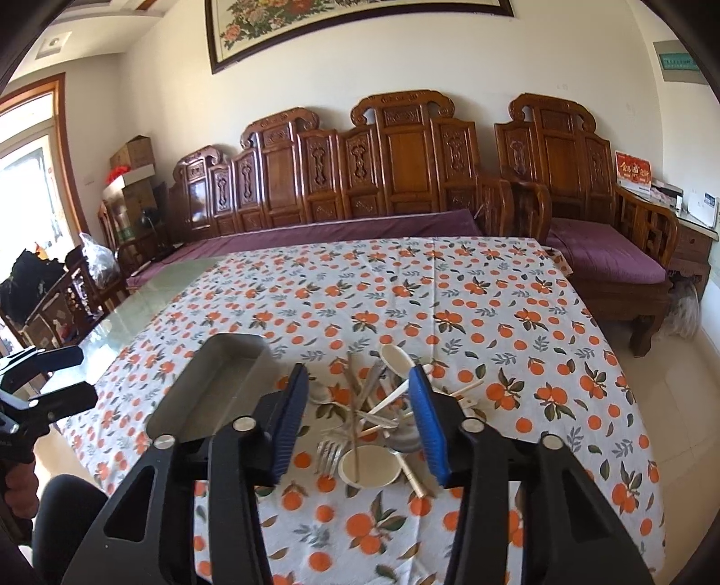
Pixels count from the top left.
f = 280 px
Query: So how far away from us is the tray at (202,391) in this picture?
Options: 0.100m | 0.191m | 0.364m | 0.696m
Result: 0.364m
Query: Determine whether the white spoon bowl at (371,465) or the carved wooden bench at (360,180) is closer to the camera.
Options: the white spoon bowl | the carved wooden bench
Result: the white spoon bowl
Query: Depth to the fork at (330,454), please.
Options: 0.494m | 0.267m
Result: 0.267m
